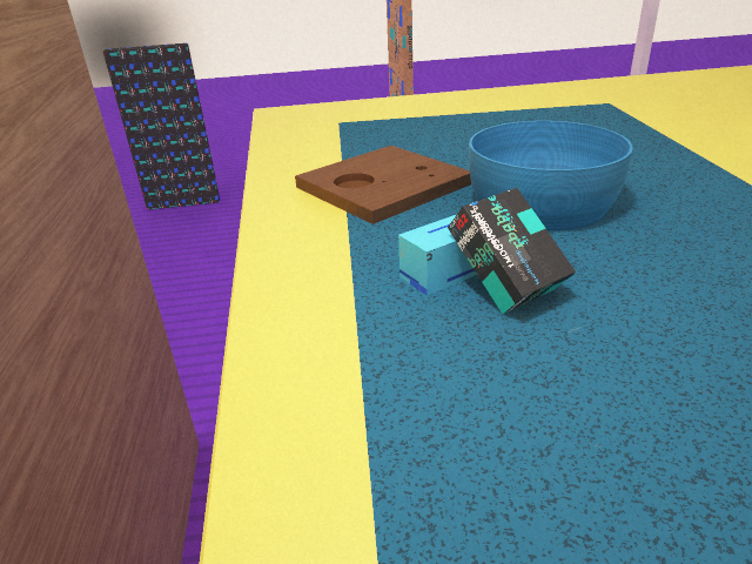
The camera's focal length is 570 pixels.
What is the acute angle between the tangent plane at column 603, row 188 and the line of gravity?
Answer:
5 deg
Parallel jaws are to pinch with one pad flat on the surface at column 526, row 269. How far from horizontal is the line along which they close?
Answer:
54 deg
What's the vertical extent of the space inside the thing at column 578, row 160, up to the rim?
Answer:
0.06 m
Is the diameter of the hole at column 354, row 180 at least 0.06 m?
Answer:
No
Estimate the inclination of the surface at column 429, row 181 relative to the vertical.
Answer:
88 deg
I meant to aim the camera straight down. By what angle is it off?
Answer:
59 deg
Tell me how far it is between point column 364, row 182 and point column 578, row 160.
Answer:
0.21 m
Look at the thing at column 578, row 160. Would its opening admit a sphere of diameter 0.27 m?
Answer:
No
